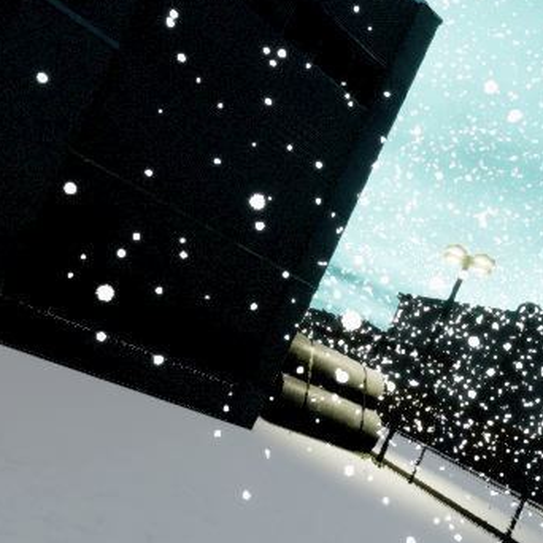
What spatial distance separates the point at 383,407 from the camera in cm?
5793

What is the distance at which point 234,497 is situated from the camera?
28.6 ft

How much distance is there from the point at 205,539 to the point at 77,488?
5.91ft

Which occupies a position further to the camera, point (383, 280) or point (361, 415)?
point (361, 415)

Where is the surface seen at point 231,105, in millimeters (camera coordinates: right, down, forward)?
(-1041, -4570, 15479)

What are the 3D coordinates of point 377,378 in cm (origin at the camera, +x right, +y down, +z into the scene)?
(494, 502, 2268)

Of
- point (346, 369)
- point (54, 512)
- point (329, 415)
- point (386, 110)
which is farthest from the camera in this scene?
point (346, 369)

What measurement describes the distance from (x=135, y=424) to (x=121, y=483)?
3.65 m

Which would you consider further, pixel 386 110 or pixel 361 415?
pixel 361 415

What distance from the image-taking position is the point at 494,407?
45.2 metres

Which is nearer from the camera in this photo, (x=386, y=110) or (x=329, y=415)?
(x=386, y=110)

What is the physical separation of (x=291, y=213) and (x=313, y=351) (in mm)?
7040

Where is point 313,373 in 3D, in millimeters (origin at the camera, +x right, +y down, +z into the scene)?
(1836, 4396, 20974)

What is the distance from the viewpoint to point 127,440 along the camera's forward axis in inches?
375

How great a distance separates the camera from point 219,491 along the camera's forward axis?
28.7 ft

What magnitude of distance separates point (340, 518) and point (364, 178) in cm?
1099

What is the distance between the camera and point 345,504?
1156 cm

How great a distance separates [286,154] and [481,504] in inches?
700

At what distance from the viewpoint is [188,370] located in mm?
15324

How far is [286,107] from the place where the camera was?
53.1 ft

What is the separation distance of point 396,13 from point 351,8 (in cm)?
172

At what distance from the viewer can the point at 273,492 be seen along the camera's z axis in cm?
1001

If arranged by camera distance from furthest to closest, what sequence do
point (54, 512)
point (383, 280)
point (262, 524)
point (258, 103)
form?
point (258, 103) > point (383, 280) > point (262, 524) > point (54, 512)
